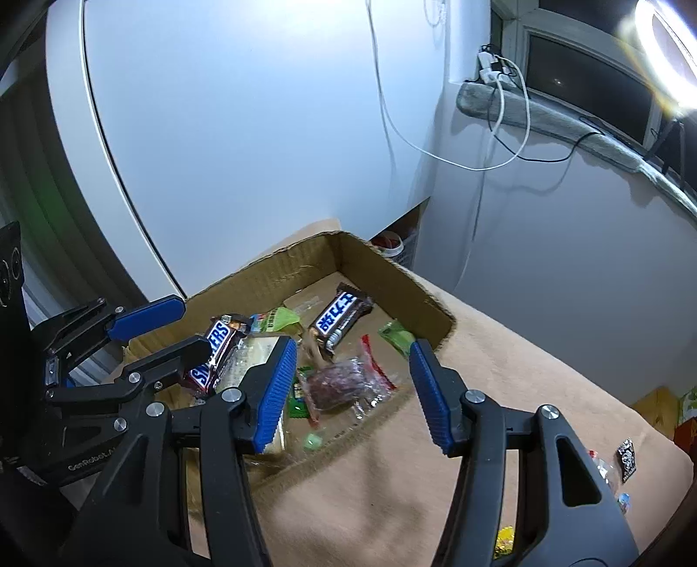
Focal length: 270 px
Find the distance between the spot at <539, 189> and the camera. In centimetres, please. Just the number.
44.8
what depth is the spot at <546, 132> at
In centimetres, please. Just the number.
36.3
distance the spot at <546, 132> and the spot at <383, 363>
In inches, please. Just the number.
20.7
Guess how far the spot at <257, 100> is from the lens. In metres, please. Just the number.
0.232
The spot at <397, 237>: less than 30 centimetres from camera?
no
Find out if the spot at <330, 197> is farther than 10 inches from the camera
yes
